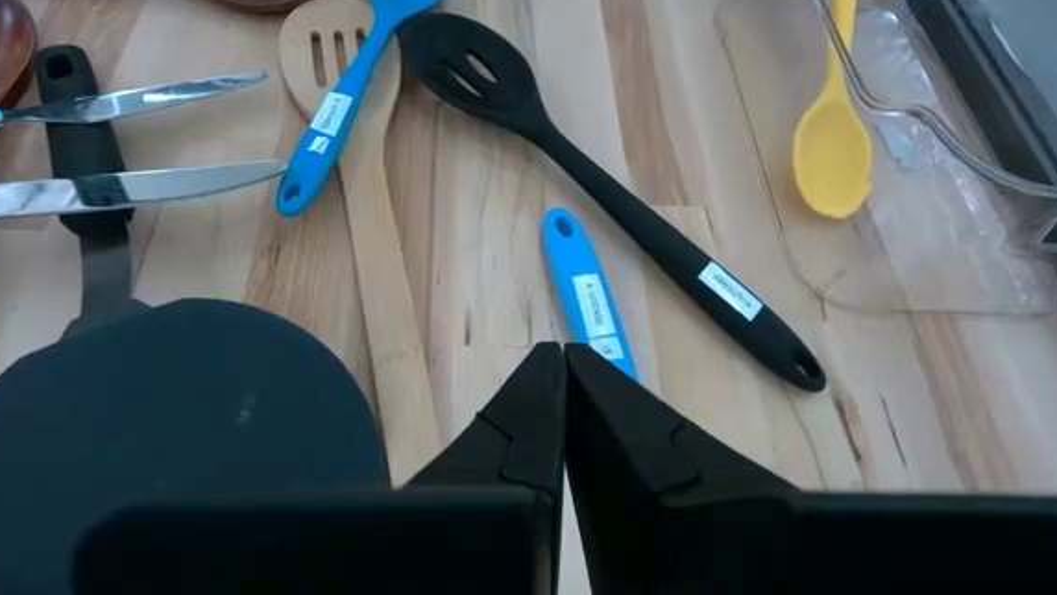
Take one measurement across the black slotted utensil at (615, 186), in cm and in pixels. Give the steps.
Real size ≈ 25.6 cm
Edge pixels: (412, 18), (805, 343)
Size in the image = √((805 - 412)² + (343 - 18)²) = 510 px
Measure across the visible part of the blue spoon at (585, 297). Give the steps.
Real size ≈ 2.1 cm
Edge pixels: (562, 306), (609, 289)
Size in the image = √((609 - 562)² + (306 - 289)²) = 50 px
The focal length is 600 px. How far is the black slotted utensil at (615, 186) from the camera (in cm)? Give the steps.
Depth = focal length × real size / size in the image = 600 × 25.6 / 510 = 30.1 cm
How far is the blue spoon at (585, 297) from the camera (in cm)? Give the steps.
Depth = focal length × real size / size in the image = 600 × 2.1 / 50 = 25.2 cm
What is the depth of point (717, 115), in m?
0.340
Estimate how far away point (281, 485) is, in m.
0.201
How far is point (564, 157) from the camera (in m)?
0.294
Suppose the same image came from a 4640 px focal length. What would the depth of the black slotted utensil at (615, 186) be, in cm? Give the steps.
Depth = focal length × real size / size in the image = 4640 × 25.6 / 510 = 232.9 cm
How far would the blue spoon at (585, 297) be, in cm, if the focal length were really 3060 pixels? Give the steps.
Depth = focal length × real size / size in the image = 3060 × 2.1 / 50 = 128.5 cm
